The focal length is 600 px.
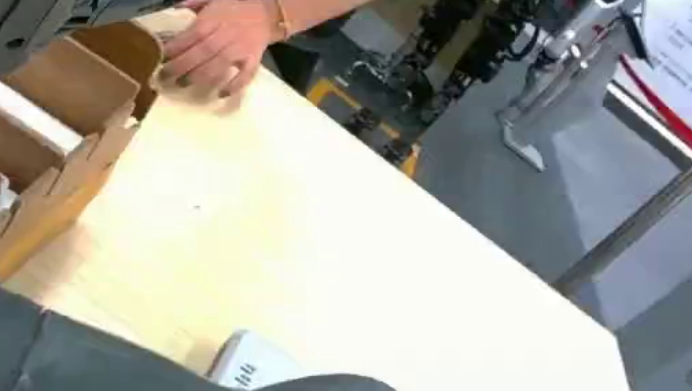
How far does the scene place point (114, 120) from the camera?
279 mm

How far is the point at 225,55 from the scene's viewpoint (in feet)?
1.83

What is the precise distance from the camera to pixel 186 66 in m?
0.54

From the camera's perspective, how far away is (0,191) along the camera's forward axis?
0.25 m
